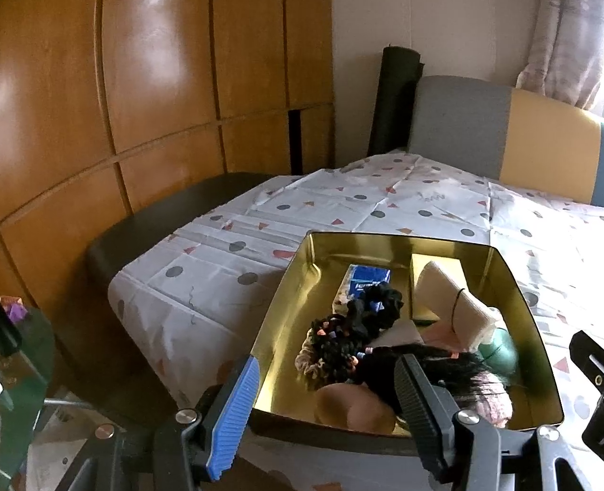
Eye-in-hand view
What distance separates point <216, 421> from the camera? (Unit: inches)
2.7 inches
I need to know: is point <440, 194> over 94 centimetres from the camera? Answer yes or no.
no
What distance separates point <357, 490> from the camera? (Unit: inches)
6.7 inches
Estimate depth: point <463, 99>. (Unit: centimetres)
88.3 centimetres
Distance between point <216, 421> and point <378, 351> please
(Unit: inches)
7.7 inches
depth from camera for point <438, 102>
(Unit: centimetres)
94.6 centimetres
